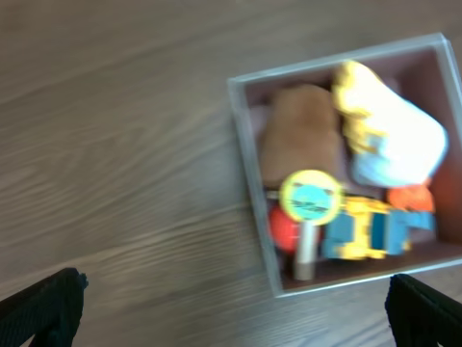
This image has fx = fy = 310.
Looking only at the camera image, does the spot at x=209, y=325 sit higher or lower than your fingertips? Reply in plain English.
The spot at x=209, y=325 is lower in the camera image.
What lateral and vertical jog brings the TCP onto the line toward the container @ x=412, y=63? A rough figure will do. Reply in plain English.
To aim the arm at the container, jog it 171 millimeters to the right and 36 millimeters up.
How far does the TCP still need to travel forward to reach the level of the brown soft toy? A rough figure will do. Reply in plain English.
Along the tool axis, the brown soft toy sits beyond the tool tip by 189 millimeters.
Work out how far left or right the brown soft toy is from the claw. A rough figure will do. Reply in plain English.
Laterally, the brown soft toy lies away from the gripper tips by 54 millimeters to the right.
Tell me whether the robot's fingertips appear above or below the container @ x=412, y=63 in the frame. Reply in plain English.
In the frame, the robot's fingertips are below the container @ x=412, y=63.
